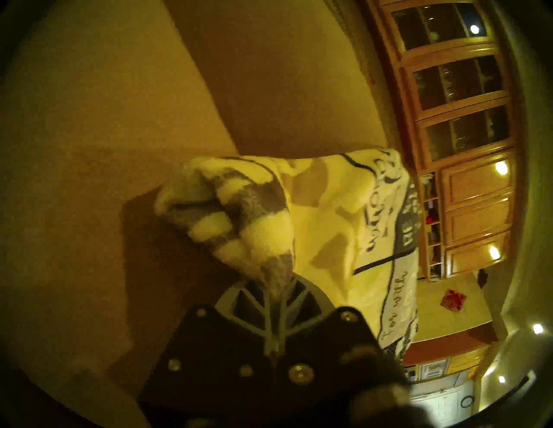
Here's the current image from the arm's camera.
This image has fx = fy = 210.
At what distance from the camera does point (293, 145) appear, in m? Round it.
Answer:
0.30
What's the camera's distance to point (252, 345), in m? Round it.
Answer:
0.07
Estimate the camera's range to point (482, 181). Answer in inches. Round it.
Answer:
59
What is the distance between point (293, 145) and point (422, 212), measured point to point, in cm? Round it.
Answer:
199
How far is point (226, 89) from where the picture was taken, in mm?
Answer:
249
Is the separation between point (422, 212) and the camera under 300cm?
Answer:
Yes
